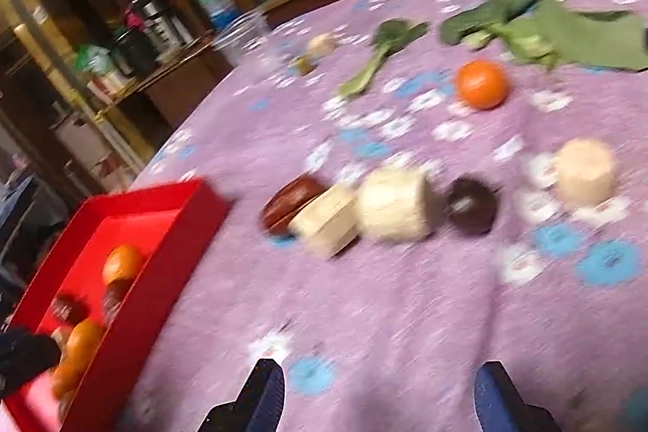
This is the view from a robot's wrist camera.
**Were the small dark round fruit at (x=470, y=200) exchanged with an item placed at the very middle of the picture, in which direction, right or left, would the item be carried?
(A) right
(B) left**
A

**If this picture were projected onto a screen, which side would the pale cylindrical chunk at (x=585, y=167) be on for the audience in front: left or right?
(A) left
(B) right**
B

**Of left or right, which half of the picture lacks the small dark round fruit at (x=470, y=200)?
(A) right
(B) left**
B

